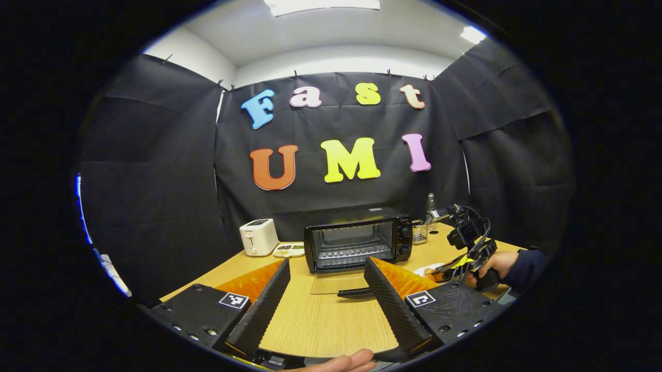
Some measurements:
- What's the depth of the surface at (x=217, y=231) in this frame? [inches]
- 30.7in
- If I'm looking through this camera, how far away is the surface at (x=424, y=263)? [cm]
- 40.1cm
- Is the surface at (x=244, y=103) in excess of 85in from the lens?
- no
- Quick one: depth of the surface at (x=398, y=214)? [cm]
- 45.2cm
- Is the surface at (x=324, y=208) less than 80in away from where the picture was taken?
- yes
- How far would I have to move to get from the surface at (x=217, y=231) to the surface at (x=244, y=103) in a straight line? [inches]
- 38.8in
